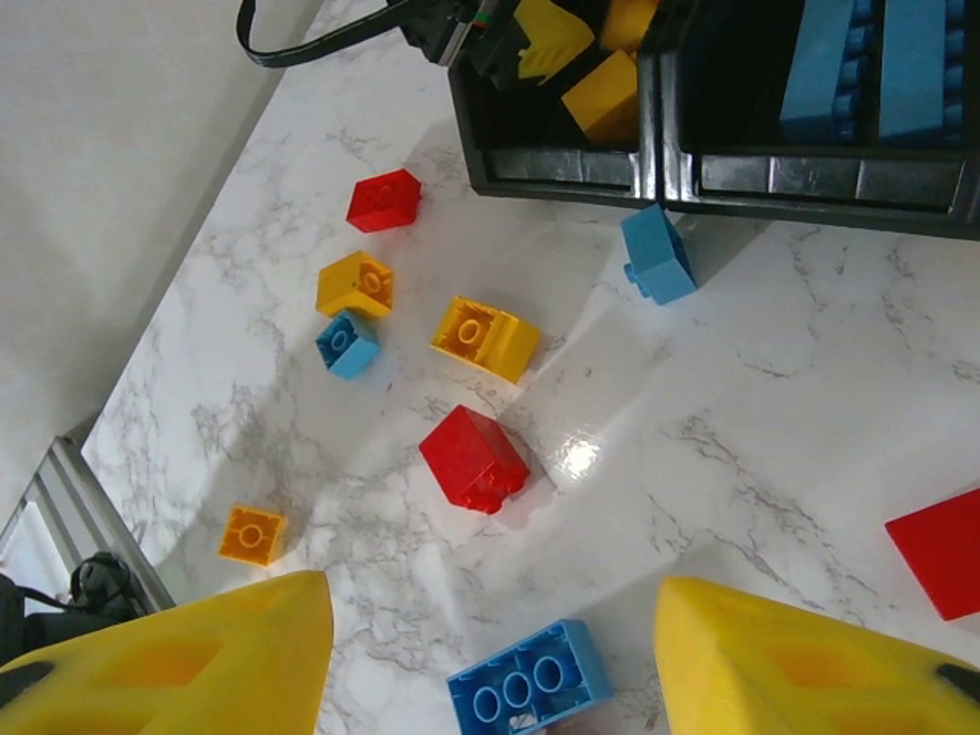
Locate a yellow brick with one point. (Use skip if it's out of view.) (486, 337)
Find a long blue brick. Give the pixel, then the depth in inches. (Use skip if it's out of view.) (527, 691), 9.7 in
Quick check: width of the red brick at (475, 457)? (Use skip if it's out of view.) Around 1.9 in
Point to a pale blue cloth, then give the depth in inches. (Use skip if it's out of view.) skip
